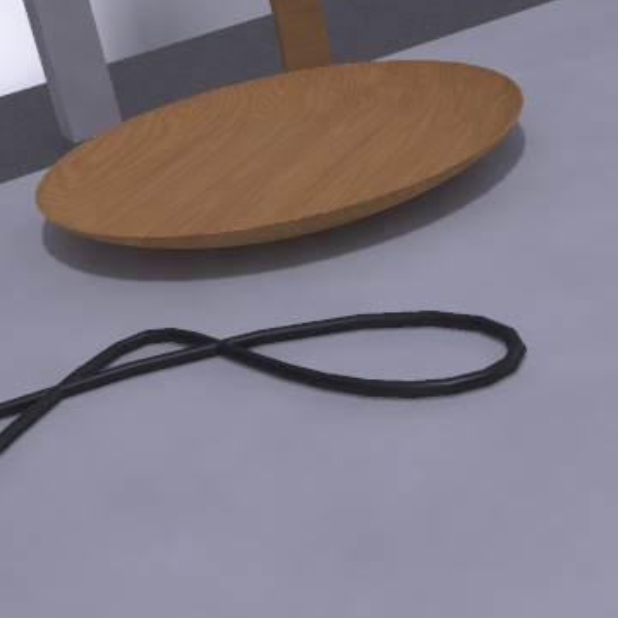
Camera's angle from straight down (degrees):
64 degrees
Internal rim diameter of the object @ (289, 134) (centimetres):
23.4 centimetres
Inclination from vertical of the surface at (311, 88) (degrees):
58 degrees
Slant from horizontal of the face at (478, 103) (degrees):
29 degrees
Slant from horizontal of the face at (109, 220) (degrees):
2 degrees
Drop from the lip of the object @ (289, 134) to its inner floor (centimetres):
1.6 centimetres
